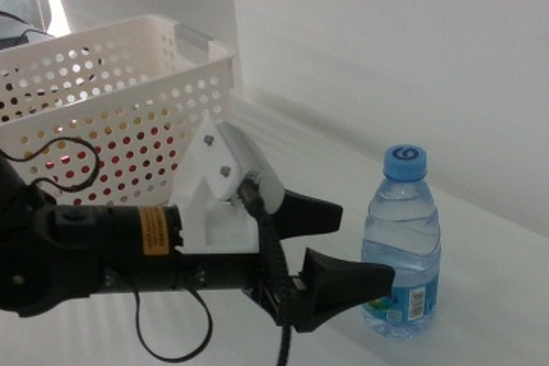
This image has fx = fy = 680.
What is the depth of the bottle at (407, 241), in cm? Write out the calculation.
Actual span ~ 6.0 cm
Edges: (363, 241), (439, 241)
Apparent span = 439 - 363 = 76 px
Distance from the camera = focal length * actual span / apparent span = 680 * 6.0 / 76 = 53.7 cm
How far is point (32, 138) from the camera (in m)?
0.615
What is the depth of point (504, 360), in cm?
58.0
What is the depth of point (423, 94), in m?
0.812
